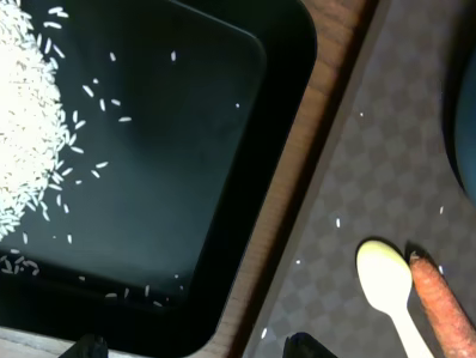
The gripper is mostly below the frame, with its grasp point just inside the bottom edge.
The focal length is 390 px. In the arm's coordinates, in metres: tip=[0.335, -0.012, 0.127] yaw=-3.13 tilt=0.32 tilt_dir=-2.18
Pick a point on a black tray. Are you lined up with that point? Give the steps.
Black tray: pixel (159, 220)
Spot straight below the gripper: (146, 230)
Offset right in the image ≈ 0.007 m
Offset up in the image ≈ 0.006 m
Image right, in the arm's axes = (cos(yaw), sin(yaw)) = (cos(-3.13), sin(-3.13)) = (-1.000, -0.012)
Image up, in the arm's axes = (-sin(yaw), cos(yaw)) = (0.012, -1.000)
Move = offset right * image right + offset up * image up = 0.007 * (-1.000, -0.012) + 0.006 * (0.012, -1.000) = (-0.007, -0.006) m
Target = tip + move = (0.335, -0.012) + (-0.007, -0.006) = (0.328, -0.018) m
Distance to move = sqrt((-0.007)^2 + (-0.006)^2) = 0.009 m
Lined up (within 0.02 m)? 0.009 < 0.02, so yes
